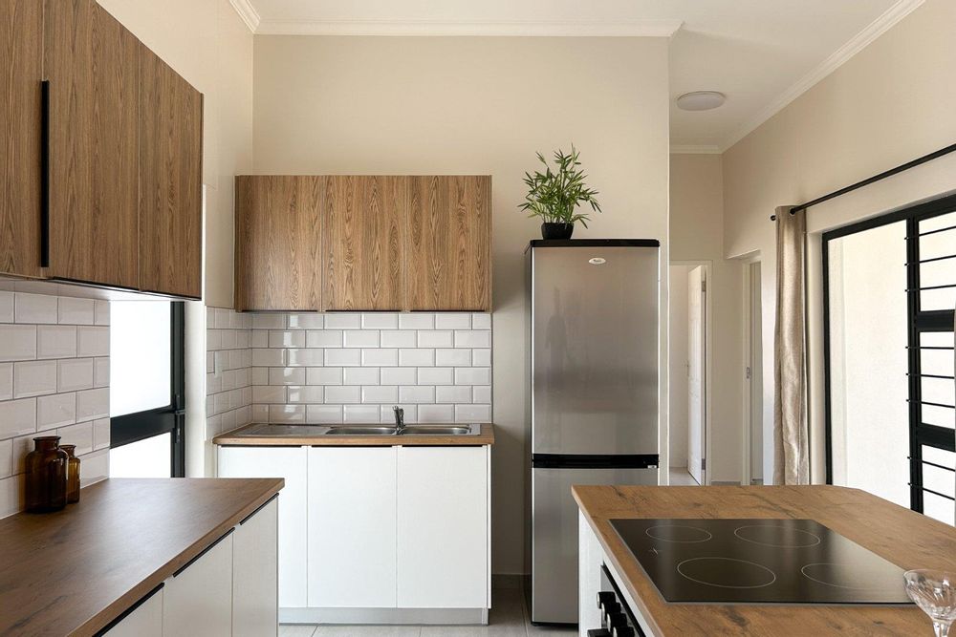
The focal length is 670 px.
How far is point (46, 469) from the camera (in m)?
1.87
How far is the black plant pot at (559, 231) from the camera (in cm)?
337.5
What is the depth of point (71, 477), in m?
1.97
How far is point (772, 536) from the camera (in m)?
1.67
